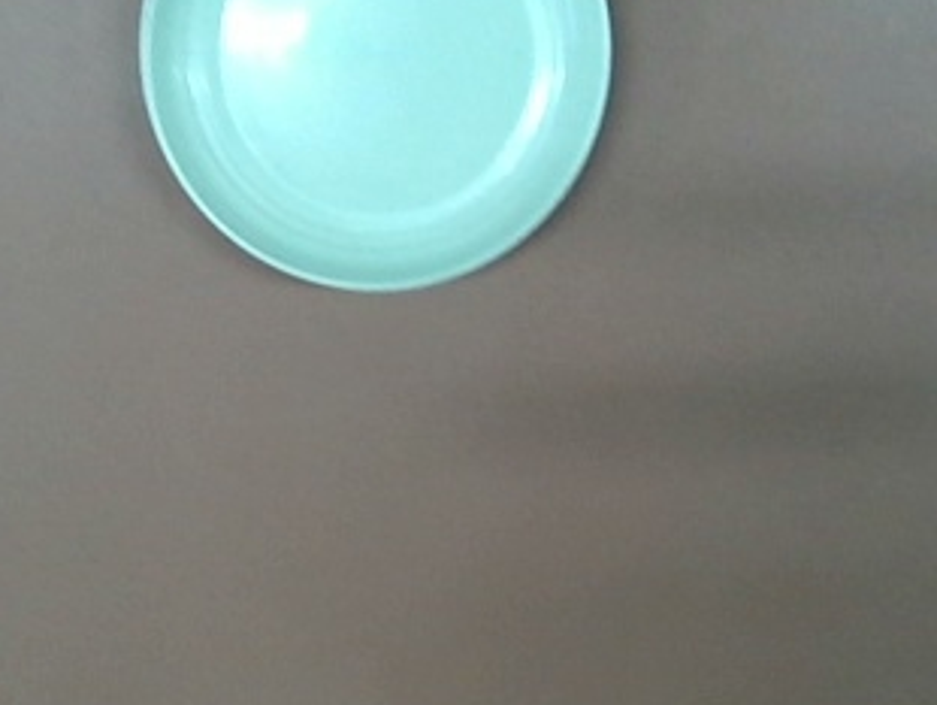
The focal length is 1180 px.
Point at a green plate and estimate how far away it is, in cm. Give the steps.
Location: (376, 43)
Endpoints: (140, 48), (612, 48)
Span in the image = 612 − 140 = 472 px
True span ≈ 20.0 cm
Depth = focal length × true span ÷ span in the image = 1180 × 20.0 ÷ 472 = 50.0 cm
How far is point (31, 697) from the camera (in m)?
0.597
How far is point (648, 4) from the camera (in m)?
0.513
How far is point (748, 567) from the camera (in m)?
0.572
